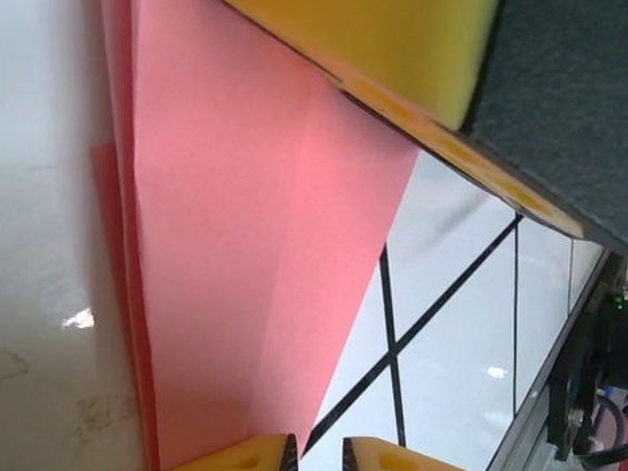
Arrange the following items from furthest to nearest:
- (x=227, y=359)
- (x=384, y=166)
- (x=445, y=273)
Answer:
(x=445, y=273)
(x=384, y=166)
(x=227, y=359)

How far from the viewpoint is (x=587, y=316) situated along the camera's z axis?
331 millimetres

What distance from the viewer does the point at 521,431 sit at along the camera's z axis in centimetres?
25.7

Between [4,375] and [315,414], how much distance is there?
0.066m

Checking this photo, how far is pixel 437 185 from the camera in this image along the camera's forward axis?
14.6 cm

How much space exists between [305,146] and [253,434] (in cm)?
5.3

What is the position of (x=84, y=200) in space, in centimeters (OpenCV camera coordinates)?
(-2.9, -0.4, 6.5)

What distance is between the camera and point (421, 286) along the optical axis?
5.71 inches

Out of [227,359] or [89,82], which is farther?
[227,359]

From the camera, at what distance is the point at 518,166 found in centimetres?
5.5

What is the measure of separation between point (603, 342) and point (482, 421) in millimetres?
180

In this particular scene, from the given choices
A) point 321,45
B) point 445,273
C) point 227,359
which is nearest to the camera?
point 321,45

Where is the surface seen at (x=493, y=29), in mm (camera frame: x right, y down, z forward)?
(17, -20, 51)

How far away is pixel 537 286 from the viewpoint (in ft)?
0.808

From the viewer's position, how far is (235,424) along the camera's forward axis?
0.090 m

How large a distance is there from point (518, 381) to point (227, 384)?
0.194 meters

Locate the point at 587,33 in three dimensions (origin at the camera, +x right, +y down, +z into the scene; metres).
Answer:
(0.027, -0.020, 0.052)

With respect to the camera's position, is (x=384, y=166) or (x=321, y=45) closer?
(x=321, y=45)

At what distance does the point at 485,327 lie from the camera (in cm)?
19.3

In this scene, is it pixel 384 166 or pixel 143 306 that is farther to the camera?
pixel 384 166

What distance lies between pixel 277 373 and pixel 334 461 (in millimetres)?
35

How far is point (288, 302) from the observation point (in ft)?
0.321

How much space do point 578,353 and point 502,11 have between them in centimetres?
30.4
